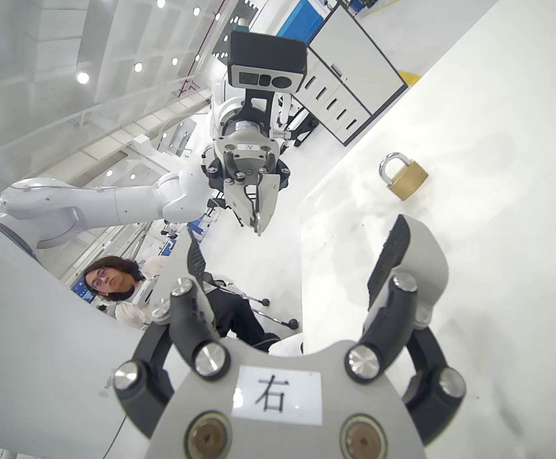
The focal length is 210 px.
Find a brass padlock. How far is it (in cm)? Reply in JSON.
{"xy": [404, 175], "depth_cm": 25.1}
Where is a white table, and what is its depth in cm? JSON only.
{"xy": [478, 130], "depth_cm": 22.0}
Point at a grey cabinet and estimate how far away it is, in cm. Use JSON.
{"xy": [347, 87], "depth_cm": 187.2}
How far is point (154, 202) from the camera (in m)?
0.42
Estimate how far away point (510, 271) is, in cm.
14.2
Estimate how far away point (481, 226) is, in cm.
17.4
